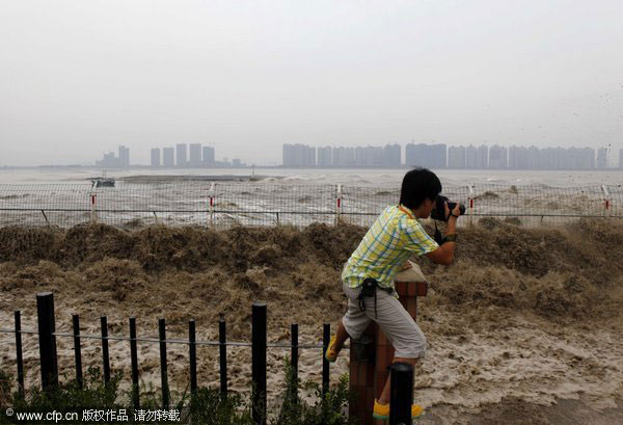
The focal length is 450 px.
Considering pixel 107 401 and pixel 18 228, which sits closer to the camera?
pixel 107 401

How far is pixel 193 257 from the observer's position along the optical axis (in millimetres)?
10023

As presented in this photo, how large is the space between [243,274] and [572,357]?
5.74 meters

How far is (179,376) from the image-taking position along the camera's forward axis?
4.87 m

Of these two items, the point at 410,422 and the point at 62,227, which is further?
the point at 62,227

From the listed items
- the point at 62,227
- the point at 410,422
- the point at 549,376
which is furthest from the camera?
the point at 62,227

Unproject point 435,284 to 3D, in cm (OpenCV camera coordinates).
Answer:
(242, 140, 886)

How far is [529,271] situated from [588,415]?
245 inches

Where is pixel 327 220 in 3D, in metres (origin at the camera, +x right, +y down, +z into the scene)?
(0.44, 0.23, 12.52)

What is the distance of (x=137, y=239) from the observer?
33.9 feet

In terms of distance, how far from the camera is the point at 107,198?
57.8 feet

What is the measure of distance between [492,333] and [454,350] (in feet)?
3.56

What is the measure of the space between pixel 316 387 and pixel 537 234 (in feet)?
29.7

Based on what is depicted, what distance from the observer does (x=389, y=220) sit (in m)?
2.88

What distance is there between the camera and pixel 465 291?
8.43 m

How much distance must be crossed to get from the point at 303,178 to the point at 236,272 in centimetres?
6280

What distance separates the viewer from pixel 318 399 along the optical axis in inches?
169

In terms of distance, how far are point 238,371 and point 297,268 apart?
15.5ft

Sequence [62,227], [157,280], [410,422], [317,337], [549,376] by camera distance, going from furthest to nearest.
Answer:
1. [62,227]
2. [157,280]
3. [317,337]
4. [549,376]
5. [410,422]

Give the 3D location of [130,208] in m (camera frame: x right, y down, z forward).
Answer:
(-6.55, -0.15, 16.42)

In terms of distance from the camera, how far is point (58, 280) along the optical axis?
8836 millimetres

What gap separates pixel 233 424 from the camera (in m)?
3.10

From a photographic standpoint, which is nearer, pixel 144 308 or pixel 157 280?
pixel 144 308
